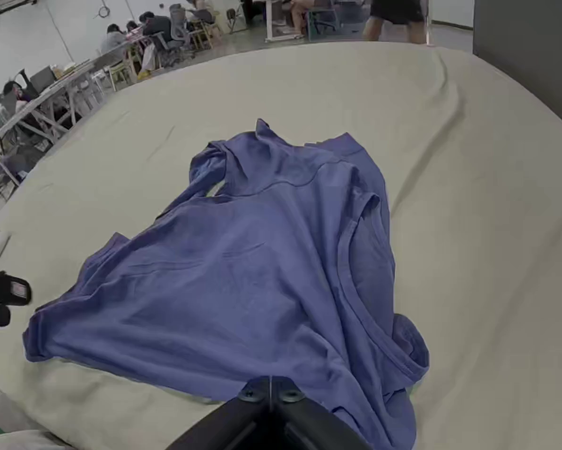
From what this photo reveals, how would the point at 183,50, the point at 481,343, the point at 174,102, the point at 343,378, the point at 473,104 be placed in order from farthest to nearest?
the point at 183,50 > the point at 174,102 > the point at 473,104 > the point at 481,343 > the point at 343,378

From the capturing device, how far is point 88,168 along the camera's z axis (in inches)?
23.76

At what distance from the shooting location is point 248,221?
0.323 m

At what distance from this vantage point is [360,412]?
0.157 metres

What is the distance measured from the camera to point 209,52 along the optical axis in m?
4.108

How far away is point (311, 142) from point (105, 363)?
450 mm

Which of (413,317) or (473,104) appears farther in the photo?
(473,104)

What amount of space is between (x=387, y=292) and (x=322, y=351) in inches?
3.99

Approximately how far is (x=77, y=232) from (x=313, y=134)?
0.483 meters

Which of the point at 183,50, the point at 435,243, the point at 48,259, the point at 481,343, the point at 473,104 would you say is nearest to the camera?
the point at 481,343

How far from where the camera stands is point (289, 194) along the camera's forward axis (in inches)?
13.13

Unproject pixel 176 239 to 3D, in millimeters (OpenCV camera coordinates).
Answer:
(-134, 17, 327)

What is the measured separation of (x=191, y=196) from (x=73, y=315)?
24.3cm

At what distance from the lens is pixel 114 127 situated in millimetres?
771

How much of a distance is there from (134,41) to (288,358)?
5274 millimetres

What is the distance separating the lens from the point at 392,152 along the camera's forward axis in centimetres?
40.5

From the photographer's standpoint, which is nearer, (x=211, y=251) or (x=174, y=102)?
(x=211, y=251)

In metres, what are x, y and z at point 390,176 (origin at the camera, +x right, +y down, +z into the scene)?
(0.157, -0.073, 0.366)

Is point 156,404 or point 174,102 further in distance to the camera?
point 174,102

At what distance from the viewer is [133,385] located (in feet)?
0.728

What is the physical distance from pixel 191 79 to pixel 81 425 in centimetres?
111.3

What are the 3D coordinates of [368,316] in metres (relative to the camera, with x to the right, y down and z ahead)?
(0.080, 0.081, 0.224)

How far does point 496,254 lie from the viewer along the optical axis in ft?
0.844
